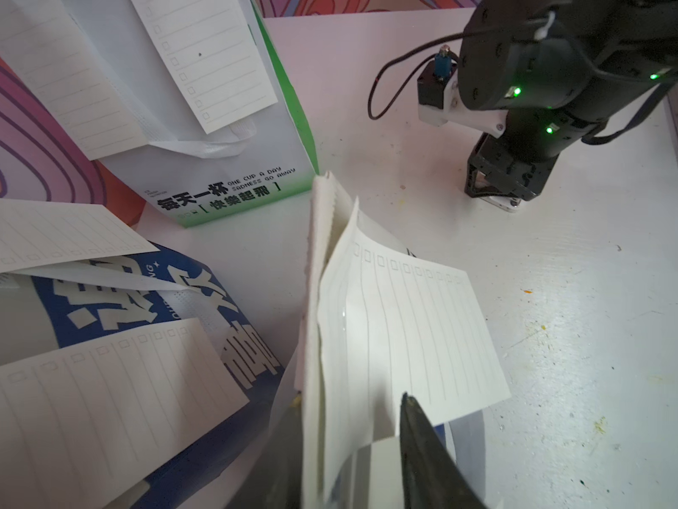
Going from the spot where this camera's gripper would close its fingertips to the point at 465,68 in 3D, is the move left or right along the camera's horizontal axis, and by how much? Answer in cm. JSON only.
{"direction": "right", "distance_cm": 9.1}

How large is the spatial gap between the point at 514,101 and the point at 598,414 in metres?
0.288

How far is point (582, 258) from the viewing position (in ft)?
1.012

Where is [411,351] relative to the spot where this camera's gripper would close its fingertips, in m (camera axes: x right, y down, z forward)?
(0.031, -0.005, 0.041)

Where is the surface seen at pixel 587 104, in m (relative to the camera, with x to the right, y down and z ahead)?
(0.180, -0.102, 0.196)

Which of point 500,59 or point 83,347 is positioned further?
point 500,59

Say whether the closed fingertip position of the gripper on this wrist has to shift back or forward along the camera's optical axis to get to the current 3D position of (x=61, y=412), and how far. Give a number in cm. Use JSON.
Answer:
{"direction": "forward", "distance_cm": 3.0}

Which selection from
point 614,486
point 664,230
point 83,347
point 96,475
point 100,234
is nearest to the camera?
point 96,475

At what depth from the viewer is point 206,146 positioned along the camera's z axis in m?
0.289

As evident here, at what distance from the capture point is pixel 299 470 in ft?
0.233

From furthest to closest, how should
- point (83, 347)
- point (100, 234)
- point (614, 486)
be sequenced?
point (614, 486), point (100, 234), point (83, 347)

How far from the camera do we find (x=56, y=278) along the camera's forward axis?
180mm

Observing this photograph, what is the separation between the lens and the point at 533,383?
283 millimetres

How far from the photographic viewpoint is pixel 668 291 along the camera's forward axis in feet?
0.934

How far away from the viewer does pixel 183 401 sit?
0.556 ft

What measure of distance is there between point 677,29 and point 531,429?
0.304 m

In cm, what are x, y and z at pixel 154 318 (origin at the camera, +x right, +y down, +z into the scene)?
(-13.2, 4.3, 21.2)

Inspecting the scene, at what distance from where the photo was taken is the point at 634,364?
27.2 centimetres

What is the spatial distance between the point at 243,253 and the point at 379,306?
29.4cm

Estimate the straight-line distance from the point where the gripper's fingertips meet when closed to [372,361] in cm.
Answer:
3.0

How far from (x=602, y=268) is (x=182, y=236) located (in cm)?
52.8

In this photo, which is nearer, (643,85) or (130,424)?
(130,424)

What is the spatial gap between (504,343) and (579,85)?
228mm

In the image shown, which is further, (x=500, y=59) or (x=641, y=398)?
(x=641, y=398)

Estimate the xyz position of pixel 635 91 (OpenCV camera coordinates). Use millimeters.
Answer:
(197, -101, 178)

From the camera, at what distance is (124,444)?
136mm

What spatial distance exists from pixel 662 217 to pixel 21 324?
550mm
